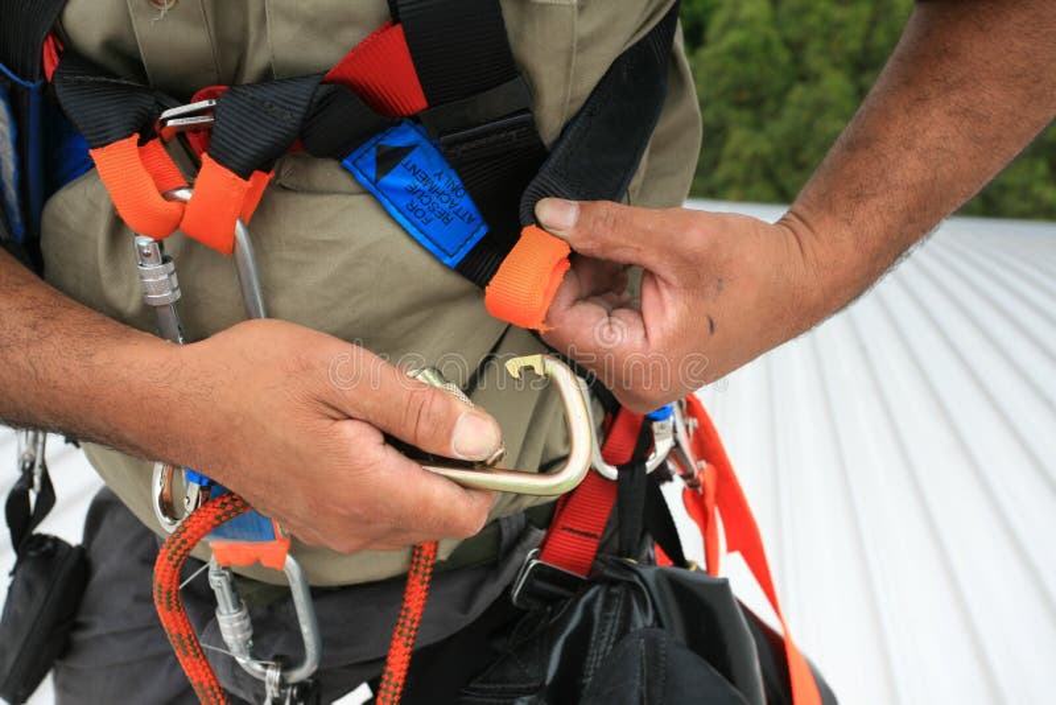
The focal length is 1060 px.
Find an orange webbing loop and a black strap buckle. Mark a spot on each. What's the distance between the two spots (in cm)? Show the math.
Orange webbing loop: pixel (135, 189), depth ~ 40.0 cm
Black strap buckle: pixel (478, 111), depth ~ 42.3 cm
Gap in the image plane ~ 13.3 cm
Depth gap = 42.3 - 40.0 = 2.3 cm
Distance = sqrt(gap in the image plane**2 + depth gap**2) = sqrt(13.3**2 + 2.3**2) = 13.5 cm
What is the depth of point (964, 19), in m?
0.454
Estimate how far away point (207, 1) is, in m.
0.405
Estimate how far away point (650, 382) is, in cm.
44.9
